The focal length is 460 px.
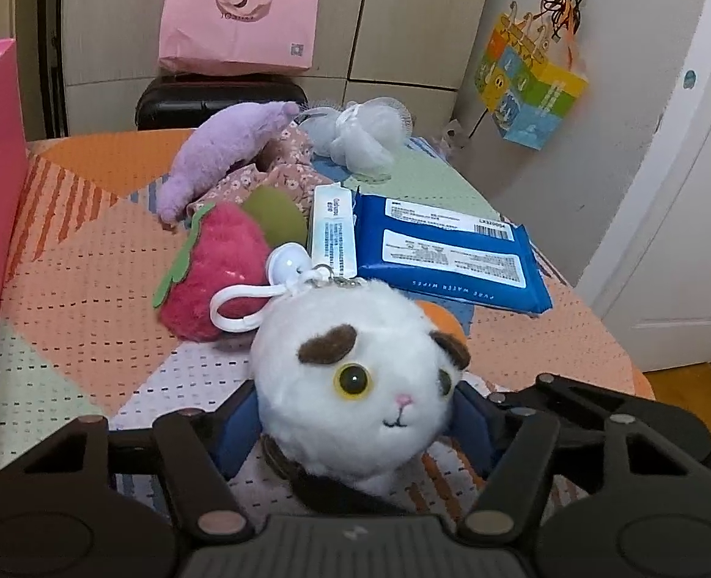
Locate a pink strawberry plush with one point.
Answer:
[218,280]

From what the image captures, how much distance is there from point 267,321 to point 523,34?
0.90m

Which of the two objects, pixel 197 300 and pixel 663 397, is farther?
pixel 663 397

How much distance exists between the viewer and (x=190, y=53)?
74.9 cm

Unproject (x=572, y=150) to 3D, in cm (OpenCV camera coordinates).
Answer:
(43.9, -27.9, 82.0)

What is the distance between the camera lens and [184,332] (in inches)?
7.88

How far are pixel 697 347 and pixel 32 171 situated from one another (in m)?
1.66

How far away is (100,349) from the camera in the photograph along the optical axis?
0.627 ft

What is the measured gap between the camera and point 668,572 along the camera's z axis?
0.04 metres

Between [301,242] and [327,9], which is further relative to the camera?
[327,9]

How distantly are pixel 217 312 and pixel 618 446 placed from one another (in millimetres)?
142

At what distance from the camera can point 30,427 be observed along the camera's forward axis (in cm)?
15.1

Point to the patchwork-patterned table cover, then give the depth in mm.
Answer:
(90, 286), 217 mm

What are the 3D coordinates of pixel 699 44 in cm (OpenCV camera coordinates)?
(56.9, -40.0, 50.9)

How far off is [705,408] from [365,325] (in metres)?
1.54

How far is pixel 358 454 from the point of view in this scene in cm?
12.7

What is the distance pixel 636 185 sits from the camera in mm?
691

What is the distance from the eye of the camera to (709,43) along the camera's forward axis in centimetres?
50.6

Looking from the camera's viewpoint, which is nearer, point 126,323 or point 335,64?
point 126,323

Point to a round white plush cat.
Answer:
(354, 390)
